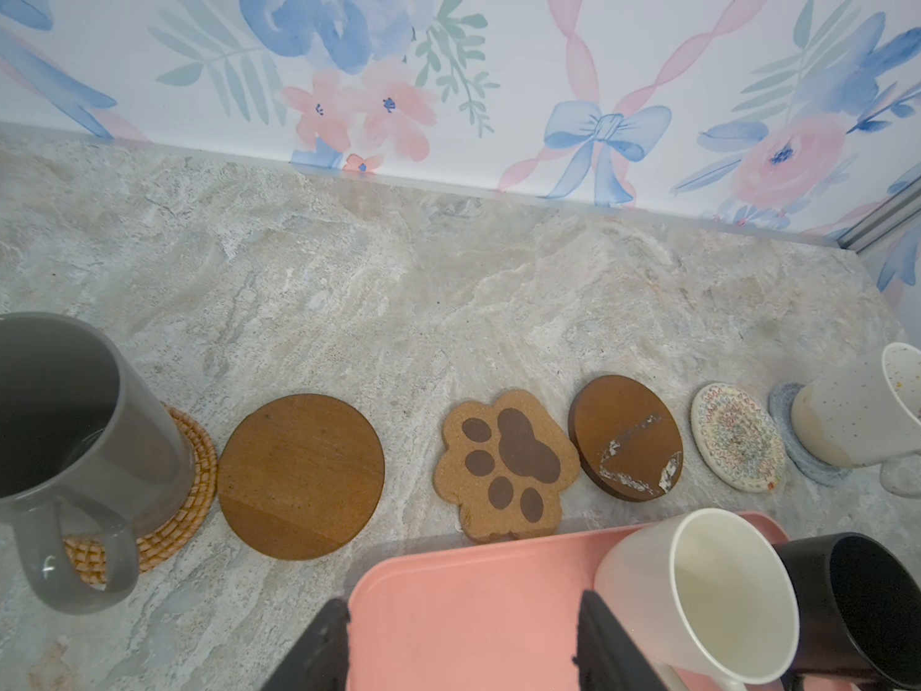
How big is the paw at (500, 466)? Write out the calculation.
Real size ≈ 12.0 cm
Endpoints: (433, 476), (577, 456)
Size in pixels = sqrt((577 - 433)^2 + (476 - 456)^2) = 145 px
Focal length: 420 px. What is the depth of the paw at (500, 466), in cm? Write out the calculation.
Distance from the camera = focal length * real size / size in pixels = 420 * 12.0 / 145 = 34.8 cm
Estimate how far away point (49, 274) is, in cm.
30.5
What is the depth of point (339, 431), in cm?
29.9
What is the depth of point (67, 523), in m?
0.178
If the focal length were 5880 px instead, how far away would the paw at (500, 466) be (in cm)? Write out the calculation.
Distance from the camera = focal length * real size / size in pixels = 5880 * 12.0 / 145 = 486.6 cm
